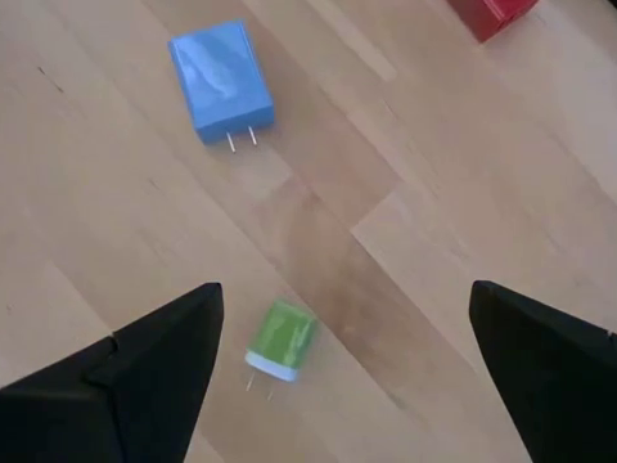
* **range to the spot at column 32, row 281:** 24.0 cm
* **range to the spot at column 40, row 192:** 24.5 cm
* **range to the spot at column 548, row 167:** 26.4 cm
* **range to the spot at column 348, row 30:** 26.7 cm
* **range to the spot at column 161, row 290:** 24.3 cm
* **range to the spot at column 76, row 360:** 6.6 cm
